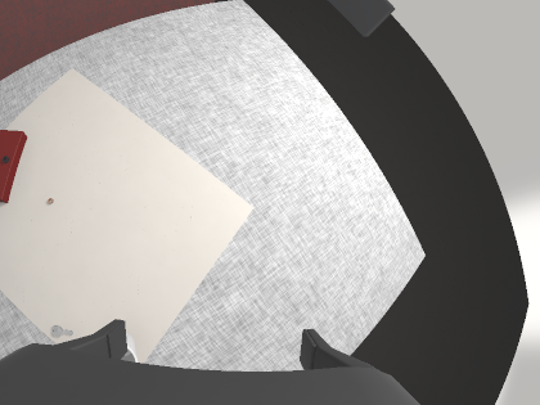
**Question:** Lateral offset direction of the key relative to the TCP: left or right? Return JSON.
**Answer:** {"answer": "left"}

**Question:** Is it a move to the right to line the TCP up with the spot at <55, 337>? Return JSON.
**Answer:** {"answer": false}

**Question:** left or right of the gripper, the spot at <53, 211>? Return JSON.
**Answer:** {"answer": "left"}

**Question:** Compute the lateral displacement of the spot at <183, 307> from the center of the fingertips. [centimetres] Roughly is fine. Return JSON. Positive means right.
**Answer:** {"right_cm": -8}

